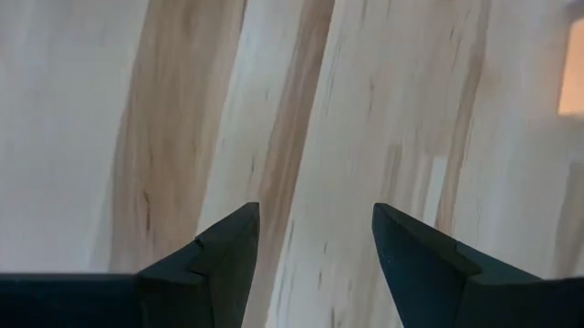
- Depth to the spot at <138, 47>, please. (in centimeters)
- The depth is 14 centimeters.
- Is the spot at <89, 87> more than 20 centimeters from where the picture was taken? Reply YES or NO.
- NO
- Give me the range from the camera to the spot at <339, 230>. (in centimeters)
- I'd say 17 centimeters.
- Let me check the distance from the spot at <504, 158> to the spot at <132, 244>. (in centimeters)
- About 22 centimeters.
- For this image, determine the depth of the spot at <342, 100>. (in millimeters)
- It's roughly 163 millimeters from the lens.
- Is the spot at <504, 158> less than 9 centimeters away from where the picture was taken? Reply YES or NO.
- NO
